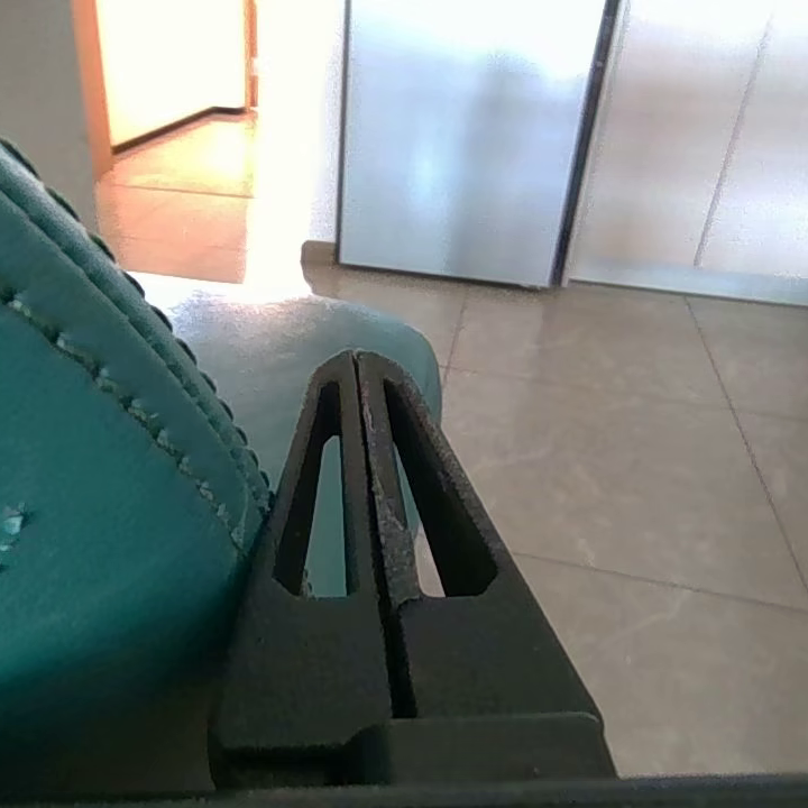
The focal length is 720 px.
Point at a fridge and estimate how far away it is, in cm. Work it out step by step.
Pixel: (471, 71)
Opposite edges: (342, 133), (586, 144)
Size in pixels = sqrt((586 - 342)^2 + (144 - 133)^2) = 244 px
Physical size: about 65.1 cm
Depth = focal length * physical size / size in pixels = 720 * 65.1 / 244 = 192.1 cm
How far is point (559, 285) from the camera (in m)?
2.12
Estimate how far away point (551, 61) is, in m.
1.76
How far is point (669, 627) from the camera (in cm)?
103.7
